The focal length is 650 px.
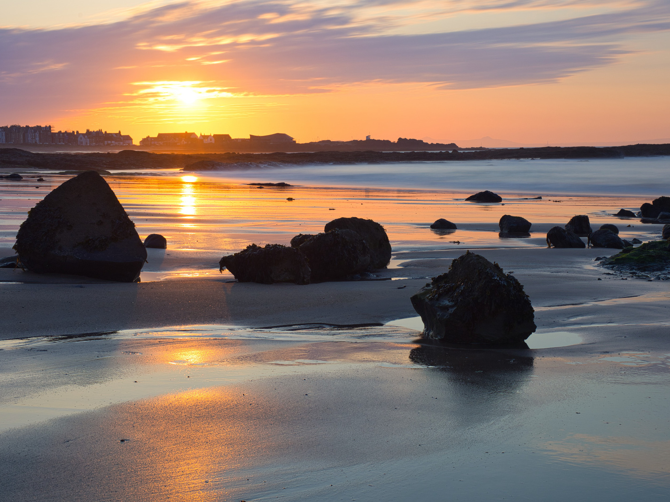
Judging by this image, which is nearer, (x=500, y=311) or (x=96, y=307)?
(x=500, y=311)

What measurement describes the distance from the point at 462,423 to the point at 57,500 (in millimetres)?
1848

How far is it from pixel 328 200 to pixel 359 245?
17.5m

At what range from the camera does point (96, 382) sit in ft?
12.5

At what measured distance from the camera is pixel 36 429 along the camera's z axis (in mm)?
3044

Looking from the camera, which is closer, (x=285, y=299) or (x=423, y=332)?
(x=423, y=332)

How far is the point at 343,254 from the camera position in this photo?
8.44 m

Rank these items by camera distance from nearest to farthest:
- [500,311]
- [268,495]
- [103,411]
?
[268,495], [103,411], [500,311]

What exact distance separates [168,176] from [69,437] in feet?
156

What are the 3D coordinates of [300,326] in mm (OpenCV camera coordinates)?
(-300, 661, 5696)

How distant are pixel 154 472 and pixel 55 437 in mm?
630

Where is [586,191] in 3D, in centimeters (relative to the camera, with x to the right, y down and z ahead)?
(1478, -351, 3756)

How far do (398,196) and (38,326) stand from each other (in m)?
25.5

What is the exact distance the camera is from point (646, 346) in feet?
15.4

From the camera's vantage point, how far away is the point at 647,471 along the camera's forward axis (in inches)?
104

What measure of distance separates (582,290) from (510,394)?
3813mm

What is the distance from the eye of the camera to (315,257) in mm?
8376

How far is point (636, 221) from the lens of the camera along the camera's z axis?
60.8ft

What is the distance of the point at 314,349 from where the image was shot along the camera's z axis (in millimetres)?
4732

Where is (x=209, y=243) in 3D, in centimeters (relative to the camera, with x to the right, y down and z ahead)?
(-224, -13, 1160)

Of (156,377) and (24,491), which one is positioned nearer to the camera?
(24,491)

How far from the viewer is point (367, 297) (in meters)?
6.77

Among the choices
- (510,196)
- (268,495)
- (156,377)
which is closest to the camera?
(268,495)
